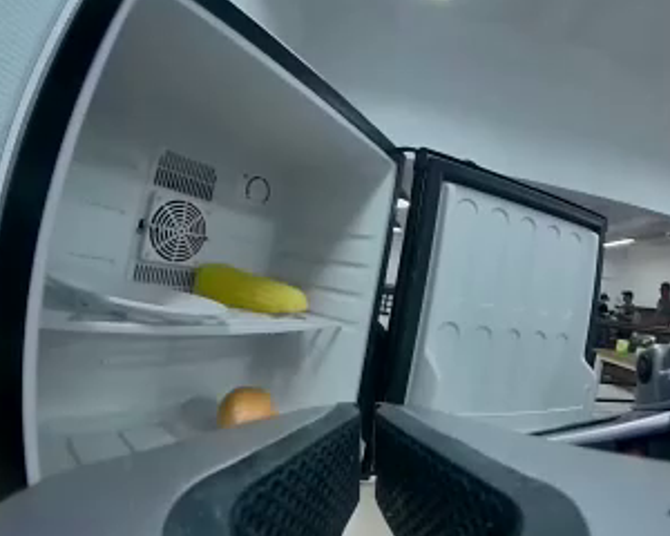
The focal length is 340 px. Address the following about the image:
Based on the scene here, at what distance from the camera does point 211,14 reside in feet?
0.65

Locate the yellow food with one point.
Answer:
[246, 291]

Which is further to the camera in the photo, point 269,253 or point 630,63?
point 630,63

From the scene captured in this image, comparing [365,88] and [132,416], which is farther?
[365,88]

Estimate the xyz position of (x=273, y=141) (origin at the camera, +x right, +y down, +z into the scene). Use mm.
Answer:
(-80, -159, 408)

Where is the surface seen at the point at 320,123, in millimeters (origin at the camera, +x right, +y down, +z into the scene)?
(-17, -154, 342)

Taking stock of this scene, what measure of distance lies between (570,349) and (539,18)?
322.0cm

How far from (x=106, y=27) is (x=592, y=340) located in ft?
2.40

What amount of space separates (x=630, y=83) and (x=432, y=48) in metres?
2.04

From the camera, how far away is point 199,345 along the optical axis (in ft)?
1.52

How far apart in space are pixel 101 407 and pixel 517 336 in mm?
567

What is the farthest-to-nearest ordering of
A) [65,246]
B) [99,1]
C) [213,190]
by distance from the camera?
[213,190], [65,246], [99,1]

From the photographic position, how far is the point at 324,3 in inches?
103.23

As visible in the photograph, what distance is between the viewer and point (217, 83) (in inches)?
10.95

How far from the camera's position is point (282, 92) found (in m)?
0.29

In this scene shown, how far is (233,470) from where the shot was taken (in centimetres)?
6.9

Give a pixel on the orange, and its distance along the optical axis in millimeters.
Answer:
[242, 405], 391 millimeters

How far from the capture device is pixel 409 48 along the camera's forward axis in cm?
261.4

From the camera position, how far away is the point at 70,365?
1.070ft
